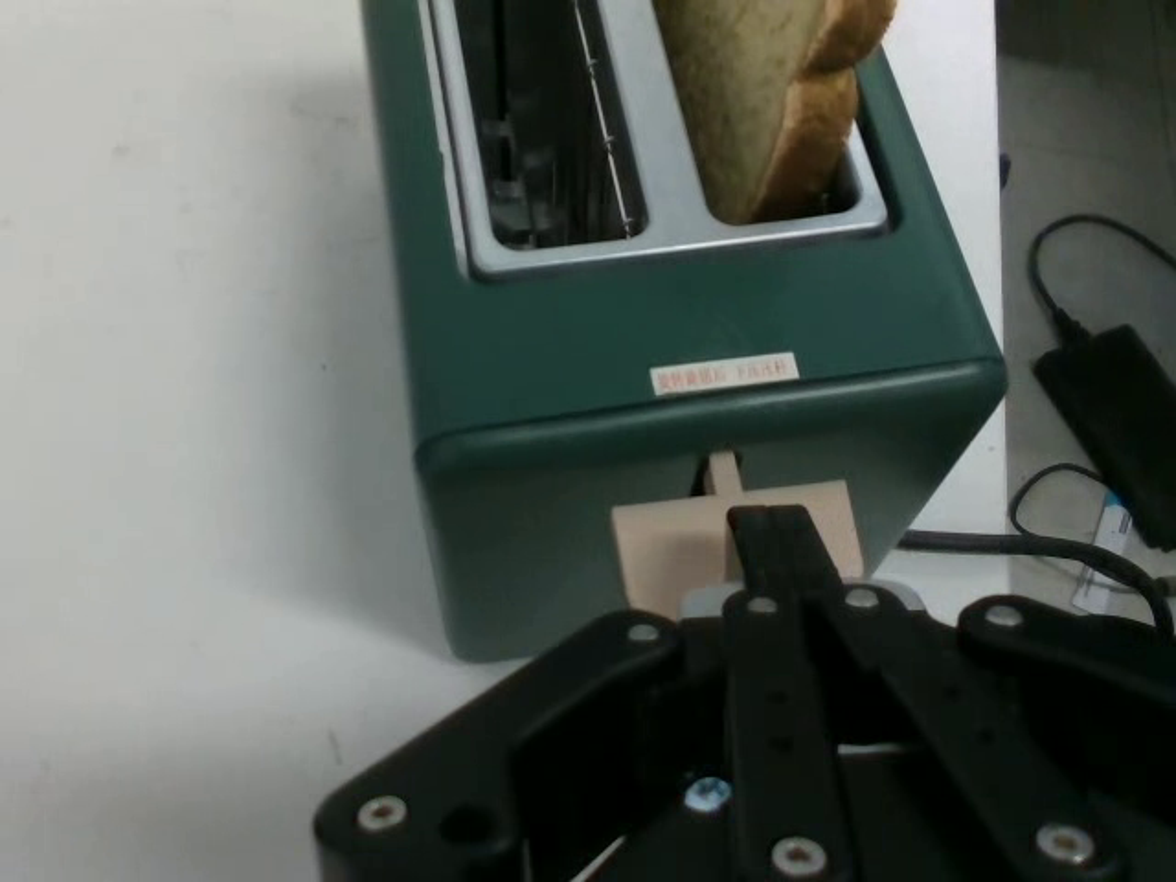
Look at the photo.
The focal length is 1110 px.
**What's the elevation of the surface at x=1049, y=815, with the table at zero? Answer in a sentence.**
It's 25.7 cm up.

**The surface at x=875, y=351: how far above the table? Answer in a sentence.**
Its height is 16.1 cm.

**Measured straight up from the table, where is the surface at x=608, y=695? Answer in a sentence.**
It's 22.5 cm up.

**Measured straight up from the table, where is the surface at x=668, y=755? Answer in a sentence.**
It's 21.2 cm up.

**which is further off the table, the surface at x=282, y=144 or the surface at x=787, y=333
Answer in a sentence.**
It's the surface at x=787, y=333.

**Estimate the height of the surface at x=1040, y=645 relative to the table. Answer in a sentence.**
Its height is 22.3 cm.

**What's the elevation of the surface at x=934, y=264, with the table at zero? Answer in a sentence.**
Its height is 16.1 cm.

